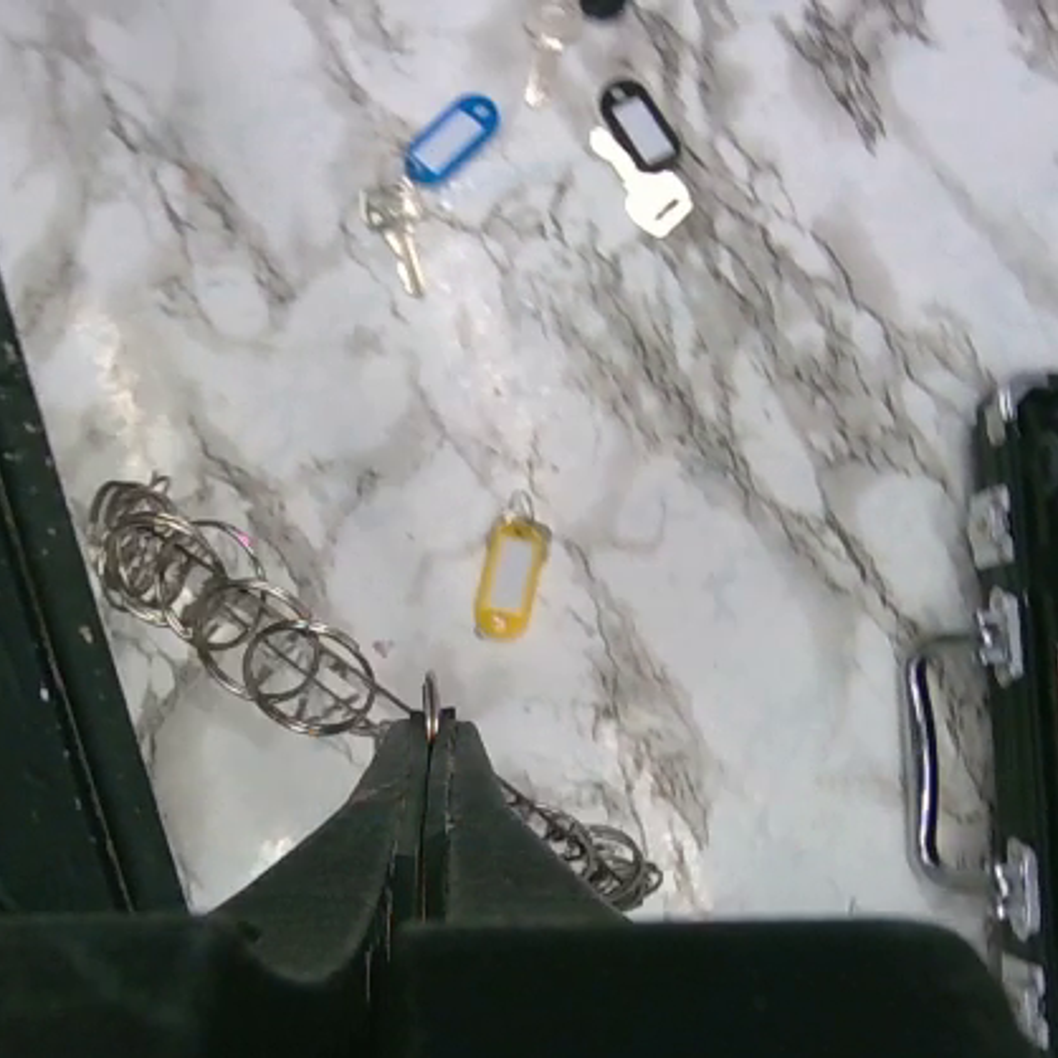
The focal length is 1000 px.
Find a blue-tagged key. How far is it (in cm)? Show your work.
Location: (466, 125)
Edge pixels: (411, 179), (490, 100)
Span in the image = sqrt((490 - 411)**2 + (179 - 100)**2) = 112 px
Physical span ~ 5.0 cm
Distance = focal length * physical span / span in the image = 1000 * 5.0 / 112 = 44.6 cm
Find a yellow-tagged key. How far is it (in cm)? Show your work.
Location: (517, 542)
Edge pixels: (497, 640), (528, 496)
Span in the image = sqrt((528 - 497)**2 + (640 - 496)**2) = 147 px
Physical span ~ 6.1 cm
Distance = focal length * physical span / span in the image = 1000 * 6.1 / 147 = 41.5 cm
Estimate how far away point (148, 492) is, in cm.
41.7
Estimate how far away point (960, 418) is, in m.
0.42
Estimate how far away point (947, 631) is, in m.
0.41
